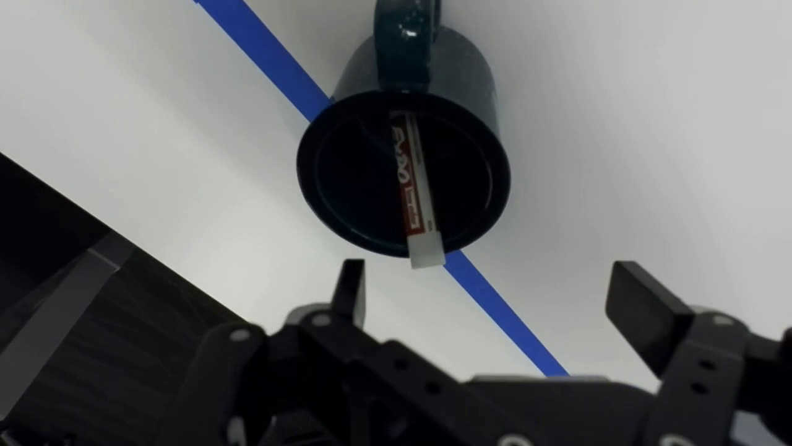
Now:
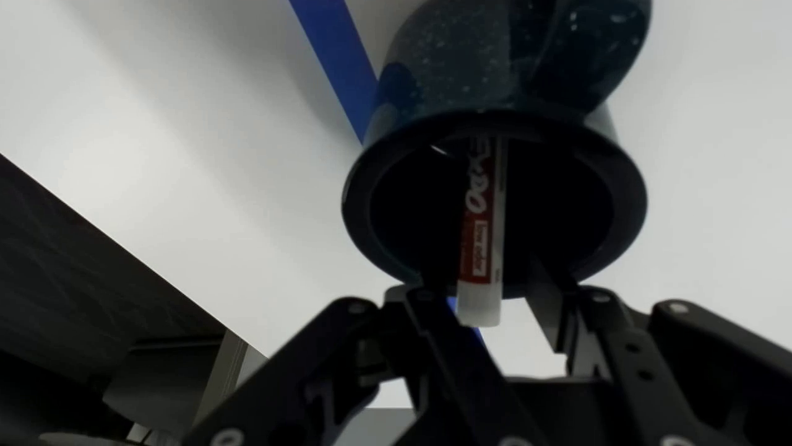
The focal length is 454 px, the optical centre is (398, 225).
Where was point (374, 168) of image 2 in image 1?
[307, 161]
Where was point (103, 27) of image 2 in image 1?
[172, 136]
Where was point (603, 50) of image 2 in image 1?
[405, 40]
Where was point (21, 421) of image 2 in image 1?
out of view
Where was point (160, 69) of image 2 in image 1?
[211, 154]
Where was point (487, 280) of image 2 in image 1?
[422, 230]
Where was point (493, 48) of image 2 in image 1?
[370, 65]
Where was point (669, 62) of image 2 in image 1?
[549, 39]
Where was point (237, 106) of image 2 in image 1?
[264, 167]
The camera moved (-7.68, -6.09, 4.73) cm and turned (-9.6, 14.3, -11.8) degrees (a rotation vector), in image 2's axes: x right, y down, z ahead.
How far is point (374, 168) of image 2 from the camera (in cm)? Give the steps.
Same point in image 1: (307, 161)
Lens distortion: small
Corrected for the turn = (307, 161) rotated by (9.6, -14.3, 11.8) degrees = (200, 39)
Shift in x = 200 - 374 = -174 px
Pixels from centre = 200 - 398 = -198 px
Depth = (focal length * move right - pixels from centre * move ahead) / shift = (454 * (-7.68) - (-198) * 4.73) / (-174) = (-3486.72 - (-936.54)) / (-174) = -2550.18 / (-174) = 14.7 cm
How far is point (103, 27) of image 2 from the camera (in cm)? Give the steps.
Same point in image 1: (172, 136)
Lens distortion: small
Corrected for the turn = (172, 136) rotated by (9.6, -14.3, 11.8) degrees = (25, -41)
Shift in x = 25 - 103 = -78 px
Pixels from centre = 25 - 398 = -373 px
Depth = (focal length * move right - pixels from centre * move ahead) / shift = (454 * (-7.68) - (-373) * 4.73) / (-78) = (-3486.72 - (-1764.29)) / (-78) = -1722.43 / (-78) = 22.1 cm
